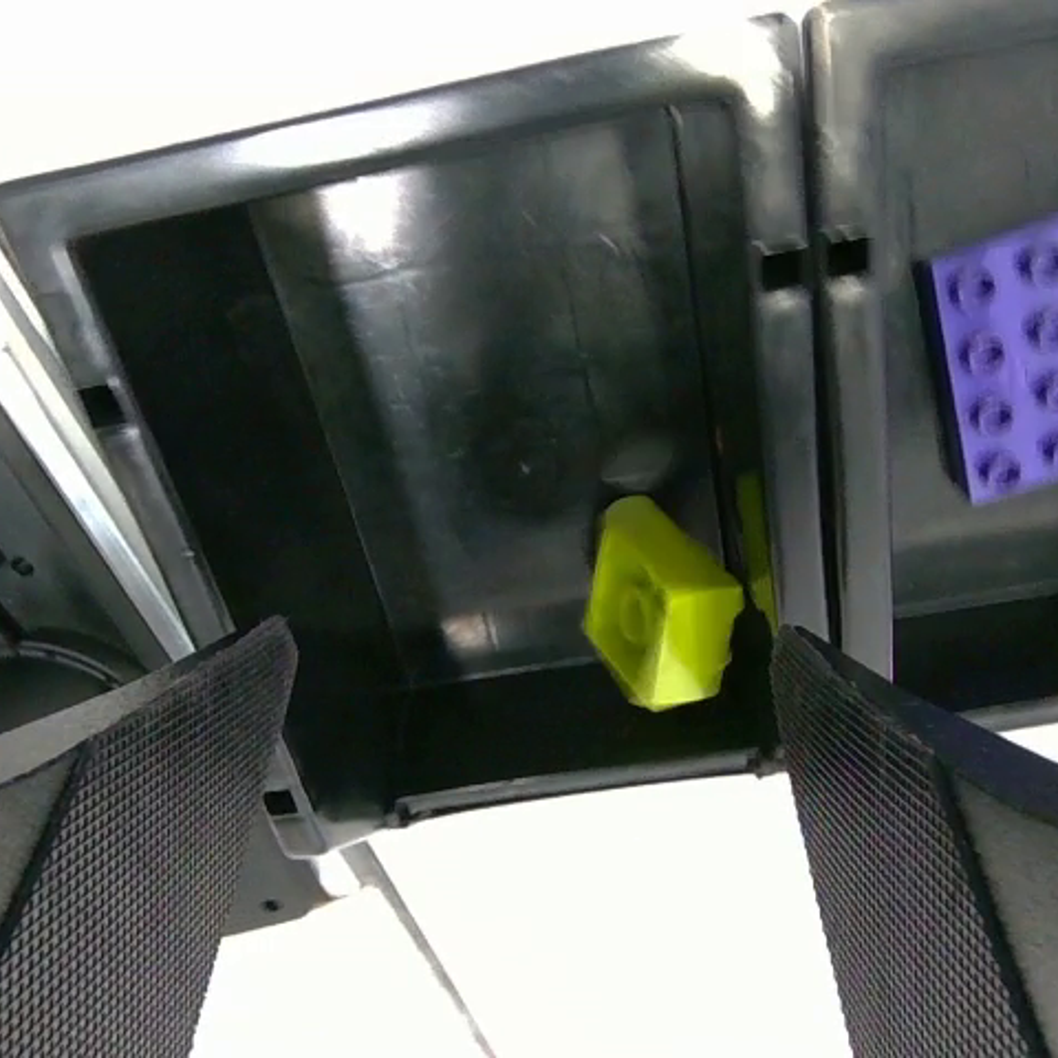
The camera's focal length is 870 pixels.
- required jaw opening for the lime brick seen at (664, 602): 4 cm.
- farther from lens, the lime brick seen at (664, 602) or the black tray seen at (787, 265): The lime brick.
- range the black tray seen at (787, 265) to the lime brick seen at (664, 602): 10 cm.
